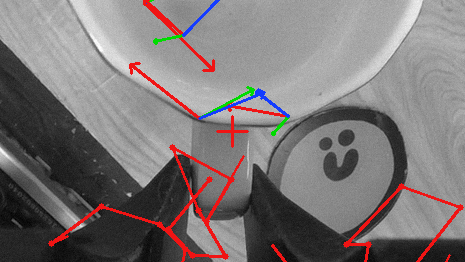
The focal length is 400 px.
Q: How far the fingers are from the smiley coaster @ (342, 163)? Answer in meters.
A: 0.109
